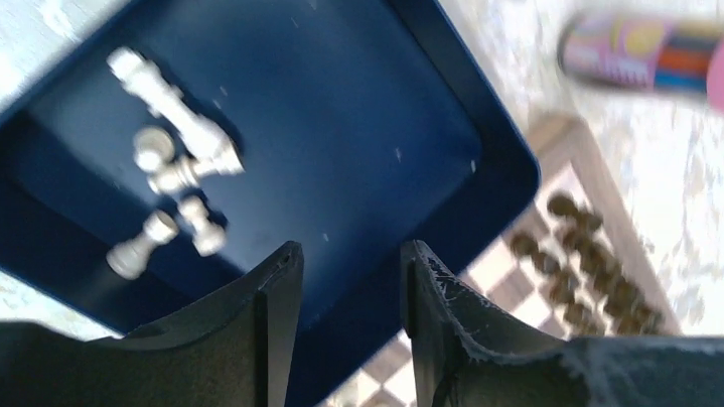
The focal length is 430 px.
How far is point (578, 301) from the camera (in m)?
0.312
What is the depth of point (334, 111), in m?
0.227
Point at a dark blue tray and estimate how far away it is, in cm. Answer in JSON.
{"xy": [339, 82], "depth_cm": 22.3}
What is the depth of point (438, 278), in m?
0.106
